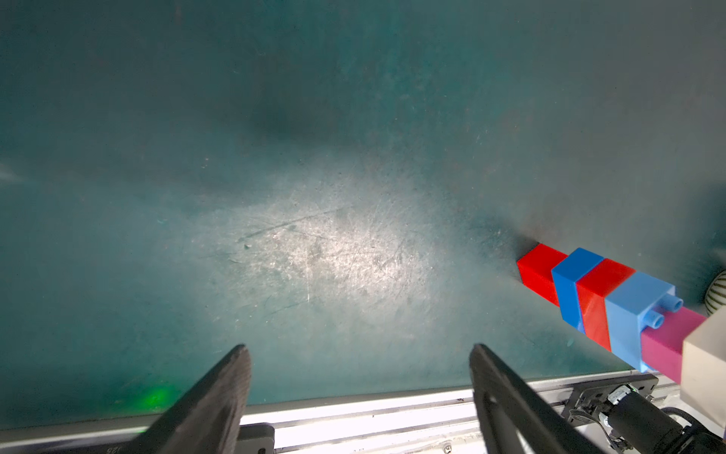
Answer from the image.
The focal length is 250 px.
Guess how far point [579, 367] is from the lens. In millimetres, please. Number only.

340

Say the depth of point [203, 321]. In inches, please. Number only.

6.8

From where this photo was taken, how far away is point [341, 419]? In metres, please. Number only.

0.235

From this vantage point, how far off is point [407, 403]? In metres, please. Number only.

0.256

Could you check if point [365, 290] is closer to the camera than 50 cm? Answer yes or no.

Yes

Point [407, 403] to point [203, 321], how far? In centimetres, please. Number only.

20.5

